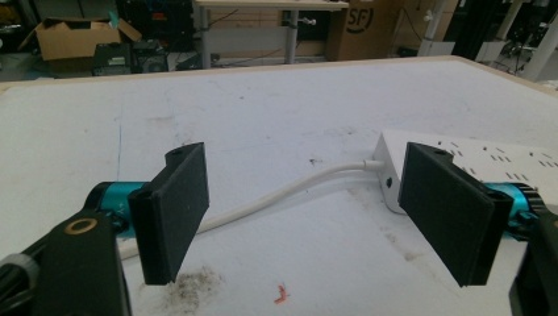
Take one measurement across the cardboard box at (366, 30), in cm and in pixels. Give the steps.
Physical size: about 57.6 cm
Opposite edges: (329, 30), (394, 30)
Apparent size = 394 - 329 = 65 px
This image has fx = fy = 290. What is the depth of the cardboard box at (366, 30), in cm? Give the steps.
Depth = focal length * physical size / apparent size = 290 * 57.6 / 65 = 257.0 cm
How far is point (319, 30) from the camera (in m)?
2.635
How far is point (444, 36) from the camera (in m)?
2.260
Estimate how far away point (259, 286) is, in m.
0.171
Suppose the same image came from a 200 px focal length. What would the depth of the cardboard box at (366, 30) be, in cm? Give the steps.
Depth = focal length * physical size / apparent size = 200 * 57.6 / 65 = 177.2 cm
